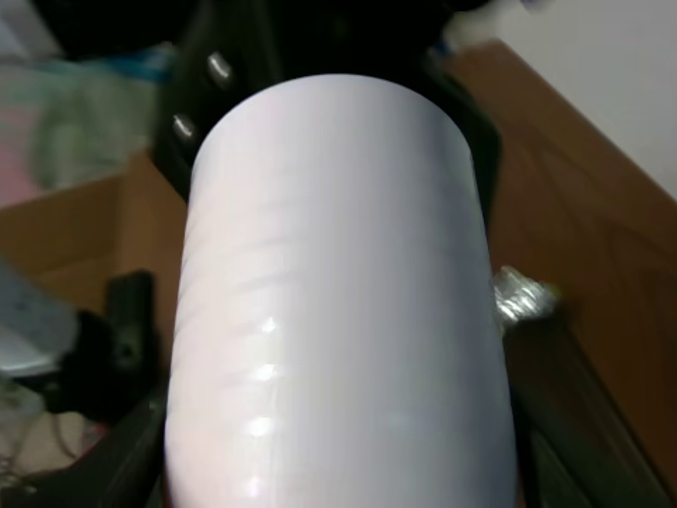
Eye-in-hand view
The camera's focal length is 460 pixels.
the surface at x=6, y=143 range from camera	0.889m
closer one (the surface at x=59, y=185, the surface at x=669, y=484)	The surface at x=669, y=484
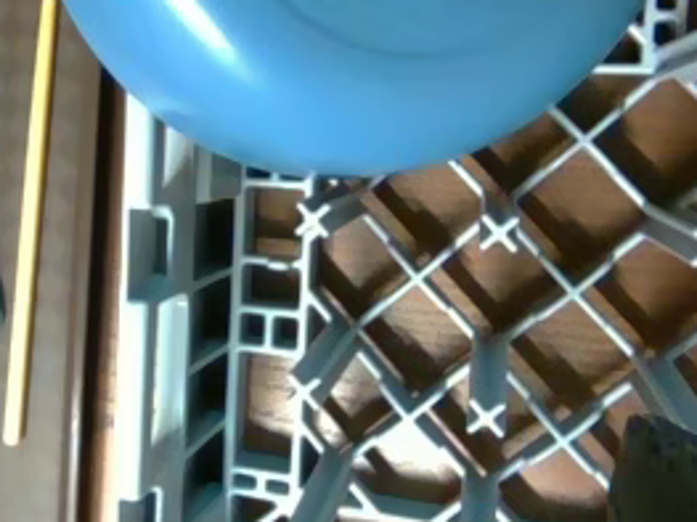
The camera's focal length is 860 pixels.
the surface at x=451, y=329 range from camera	0.347m
closer one (the surface at x=218, y=255, the surface at x=539, y=56)	The surface at x=539, y=56
